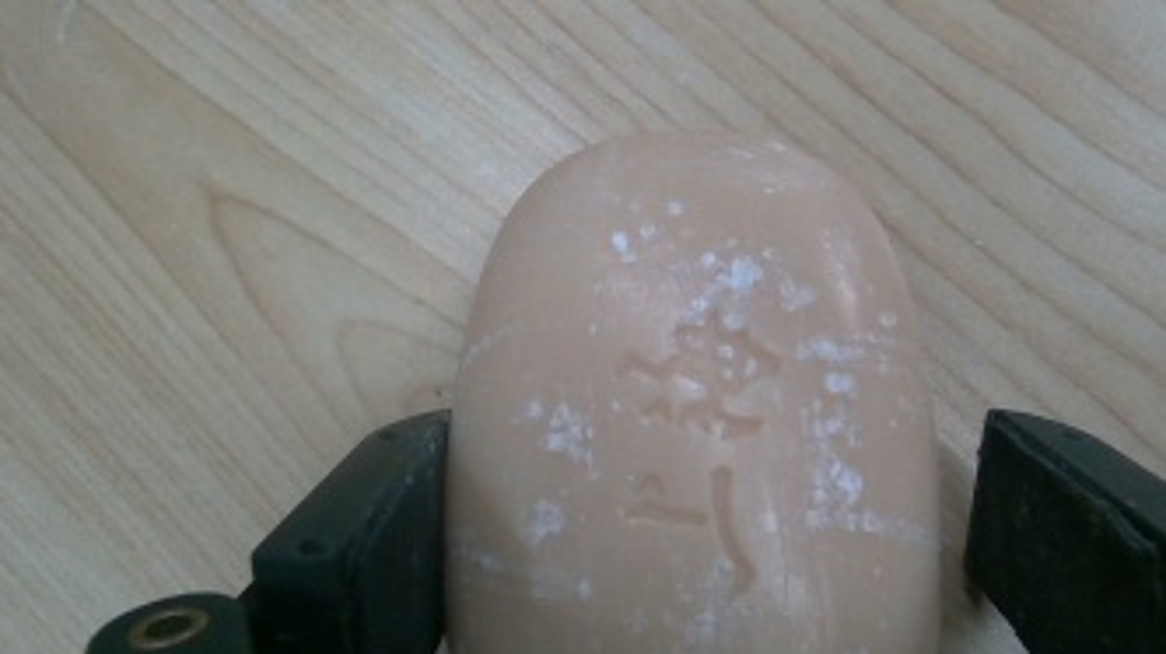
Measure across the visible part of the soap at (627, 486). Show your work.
Physical size ≈ 4.8 cm
Edges: (449, 486), (933, 486)
Apparent size = 933 − 449 = 484 px
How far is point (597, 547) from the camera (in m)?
0.068
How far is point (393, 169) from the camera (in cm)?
11.9
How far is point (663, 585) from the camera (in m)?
0.067
